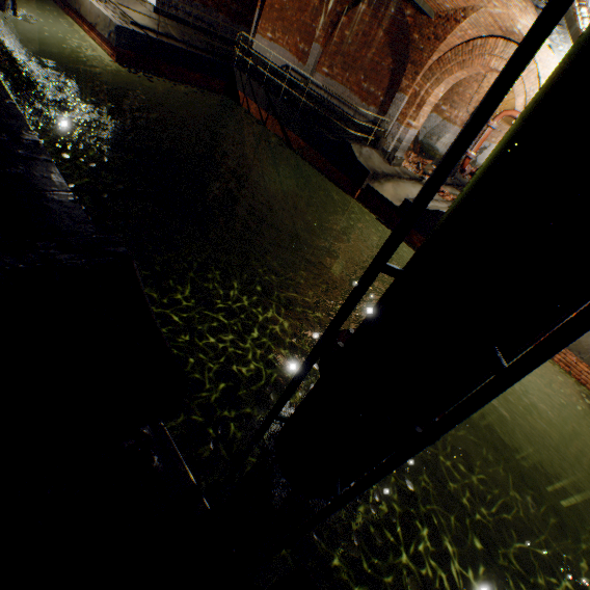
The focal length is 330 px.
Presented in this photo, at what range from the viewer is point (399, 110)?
1291cm

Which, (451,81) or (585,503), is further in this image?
(451,81)

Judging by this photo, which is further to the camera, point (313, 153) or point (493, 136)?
point (493, 136)

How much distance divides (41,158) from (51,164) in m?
0.16

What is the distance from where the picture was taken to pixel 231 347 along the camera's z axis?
1036 cm

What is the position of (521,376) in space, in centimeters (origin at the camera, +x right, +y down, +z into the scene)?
(129, 47, 186)

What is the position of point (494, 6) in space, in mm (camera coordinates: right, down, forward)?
(4985, -7163, 8575)

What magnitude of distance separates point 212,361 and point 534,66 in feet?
42.0

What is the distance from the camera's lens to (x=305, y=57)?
51.2 ft

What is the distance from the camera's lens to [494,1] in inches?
325

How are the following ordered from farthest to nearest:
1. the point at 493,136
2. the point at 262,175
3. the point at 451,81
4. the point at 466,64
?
the point at 493,136 > the point at 262,175 > the point at 451,81 > the point at 466,64

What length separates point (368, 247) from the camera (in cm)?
1270

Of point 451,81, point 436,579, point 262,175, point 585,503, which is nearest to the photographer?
point 436,579

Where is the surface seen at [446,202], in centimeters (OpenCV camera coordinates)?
(600, -366, 1334)

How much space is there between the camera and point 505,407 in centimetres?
1011

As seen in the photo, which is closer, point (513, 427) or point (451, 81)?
point (513, 427)

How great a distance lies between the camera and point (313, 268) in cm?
1421

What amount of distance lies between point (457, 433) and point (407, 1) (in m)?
13.4

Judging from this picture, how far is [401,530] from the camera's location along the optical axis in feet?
26.1

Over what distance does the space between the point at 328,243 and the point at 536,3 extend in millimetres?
8930

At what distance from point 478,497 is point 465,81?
16863 mm

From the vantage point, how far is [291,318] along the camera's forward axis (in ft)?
40.4

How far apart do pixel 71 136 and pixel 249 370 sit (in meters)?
13.4
